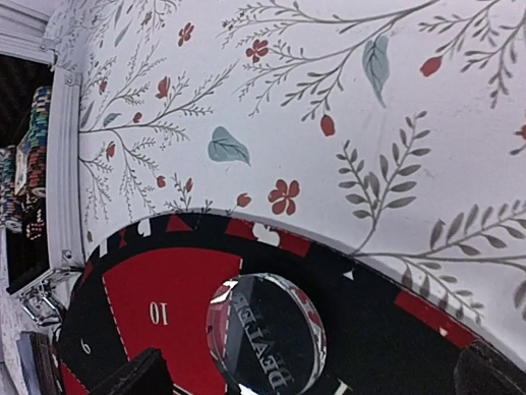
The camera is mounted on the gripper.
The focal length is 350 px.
Prompt: Within 20 millimeters, is the end effector aimed at the dark round button at (265, 328)? (Y/N)
Response: N.

Prompt: From the fingertips, how far forward (along the gripper axis) is the dark round button at (265, 328)? Tell me briefly.
Response: Something like 40 millimeters.

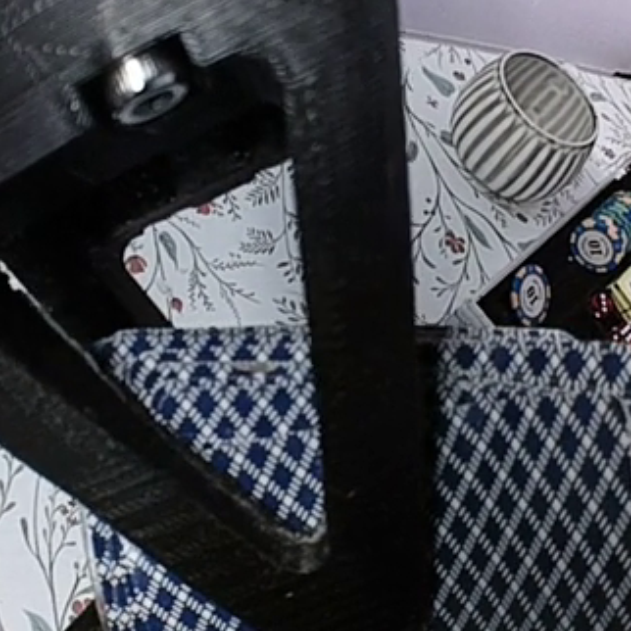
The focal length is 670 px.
Prompt: From the fingertips, how far forward (along the gripper axis) is the striped cup at (526, 122)? Tell me briefly.
Response: Something like 343 millimeters.

